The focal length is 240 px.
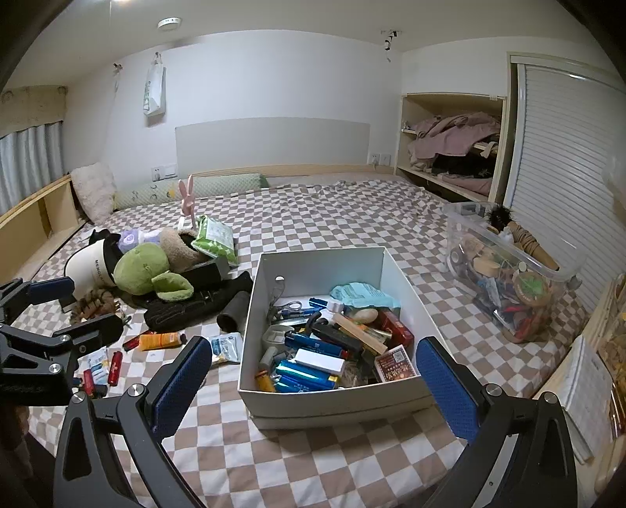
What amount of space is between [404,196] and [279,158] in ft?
2.401

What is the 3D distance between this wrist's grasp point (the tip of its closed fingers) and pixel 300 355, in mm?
197

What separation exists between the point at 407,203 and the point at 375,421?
99.7 centimetres

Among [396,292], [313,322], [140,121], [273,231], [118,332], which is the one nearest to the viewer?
[118,332]

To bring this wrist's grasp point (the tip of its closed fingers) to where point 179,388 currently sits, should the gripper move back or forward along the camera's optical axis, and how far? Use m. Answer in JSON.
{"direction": "back", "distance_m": 0.054}

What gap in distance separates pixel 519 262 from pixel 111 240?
986 mm

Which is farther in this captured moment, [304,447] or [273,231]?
[273,231]

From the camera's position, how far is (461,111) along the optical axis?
1.026m

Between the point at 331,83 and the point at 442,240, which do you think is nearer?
the point at 442,240

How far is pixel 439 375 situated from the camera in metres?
0.085

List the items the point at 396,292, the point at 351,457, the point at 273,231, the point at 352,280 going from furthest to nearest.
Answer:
1. the point at 273,231
2. the point at 352,280
3. the point at 396,292
4. the point at 351,457

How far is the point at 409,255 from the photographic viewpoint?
2.292 feet

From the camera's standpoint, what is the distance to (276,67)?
97.2 cm

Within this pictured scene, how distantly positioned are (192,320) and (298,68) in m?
1.355

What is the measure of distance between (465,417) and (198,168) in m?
1.471

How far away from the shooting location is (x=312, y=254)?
48.9cm

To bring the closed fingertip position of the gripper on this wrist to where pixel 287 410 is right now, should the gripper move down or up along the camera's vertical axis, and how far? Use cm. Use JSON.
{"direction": "down", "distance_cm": 13.0}

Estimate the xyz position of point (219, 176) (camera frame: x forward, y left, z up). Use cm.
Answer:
(124.5, 55.5, 53.7)

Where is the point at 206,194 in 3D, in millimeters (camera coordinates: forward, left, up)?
(1125, 567, 390)

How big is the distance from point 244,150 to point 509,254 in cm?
131.9

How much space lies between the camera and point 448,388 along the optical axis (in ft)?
0.252

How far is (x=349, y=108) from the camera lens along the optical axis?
121.0 centimetres

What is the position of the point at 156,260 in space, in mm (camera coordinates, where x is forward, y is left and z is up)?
(494, 384, 20)

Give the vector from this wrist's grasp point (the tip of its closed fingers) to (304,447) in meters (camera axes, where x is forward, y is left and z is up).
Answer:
(0.133, 0.015, -0.205)

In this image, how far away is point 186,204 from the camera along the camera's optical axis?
698mm

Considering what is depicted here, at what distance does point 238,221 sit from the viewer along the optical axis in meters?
0.894

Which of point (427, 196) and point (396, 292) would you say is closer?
point (396, 292)
